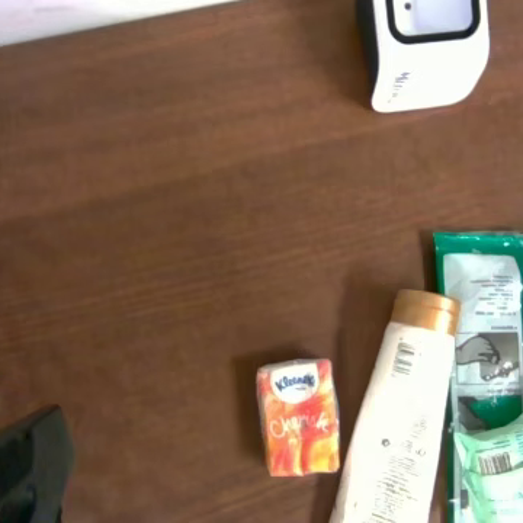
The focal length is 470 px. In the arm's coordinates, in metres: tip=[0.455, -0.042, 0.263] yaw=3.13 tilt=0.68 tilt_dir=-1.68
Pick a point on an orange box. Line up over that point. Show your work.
Orange box: at (297, 397)
Where the gripper would land: (278, 385)
Error right in the picture ≈ 0.013 m
Error up in the picture ≈ -0.009 m
Picture right, in the arm's axes = (cos(yaw), sin(yaw)) = (cos(3.13), sin(3.13)) = (-1.000, 0.012)
Picture up, in the arm's axes = (-sin(yaw), cos(yaw)) = (-0.012, -1.000)
Move = error right · picture right + error up · picture up = 0.013 · (-1.000, 0.012) + (-0.009) · (-0.012, -1.000) = (-0.013, 0.009) m
Goal = tip + move = (0.455, -0.042) + (-0.013, 0.009) = (0.442, -0.033) m
Length of the move = √((-0.013)² + 0.009²) = 0.016 m
Already lined up (within 0.02 m)? 0.016 < 0.02, so yes
